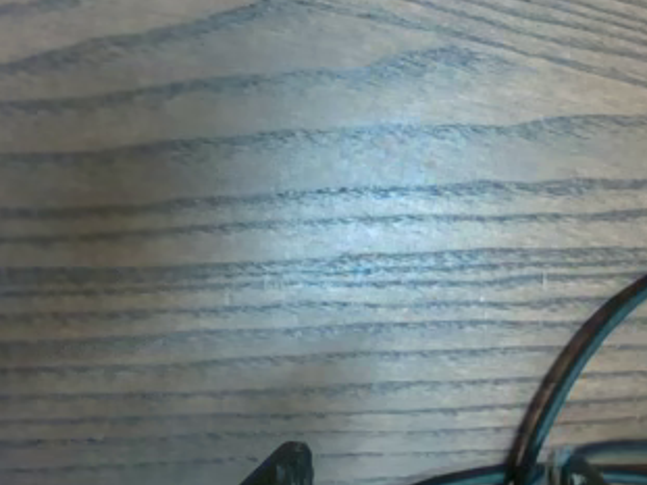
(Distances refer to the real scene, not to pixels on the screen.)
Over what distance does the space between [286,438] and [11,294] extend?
6.9cm

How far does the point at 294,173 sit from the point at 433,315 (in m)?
0.05

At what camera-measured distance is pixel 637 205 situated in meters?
0.18

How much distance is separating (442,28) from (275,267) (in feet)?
0.24

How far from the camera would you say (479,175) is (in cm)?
17.4

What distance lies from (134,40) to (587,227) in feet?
0.41

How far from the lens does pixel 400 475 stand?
0.564 feet

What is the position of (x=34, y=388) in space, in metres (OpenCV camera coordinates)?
(-0.062, 0.032, 0.160)

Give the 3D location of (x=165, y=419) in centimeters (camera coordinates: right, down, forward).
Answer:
(-3.5, 4.1, 16.4)

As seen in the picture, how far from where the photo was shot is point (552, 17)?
0.582 ft

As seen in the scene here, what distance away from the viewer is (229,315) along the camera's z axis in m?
0.17

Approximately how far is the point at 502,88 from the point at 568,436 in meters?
0.10

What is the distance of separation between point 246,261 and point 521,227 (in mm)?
72

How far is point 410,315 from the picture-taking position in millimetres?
172

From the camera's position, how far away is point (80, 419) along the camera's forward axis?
0.529 ft

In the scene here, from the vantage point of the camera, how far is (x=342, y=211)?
0.17 meters

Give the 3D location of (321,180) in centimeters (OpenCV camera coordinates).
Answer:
(0.0, -1.5, 16.9)

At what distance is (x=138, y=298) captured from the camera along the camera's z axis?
0.16 metres
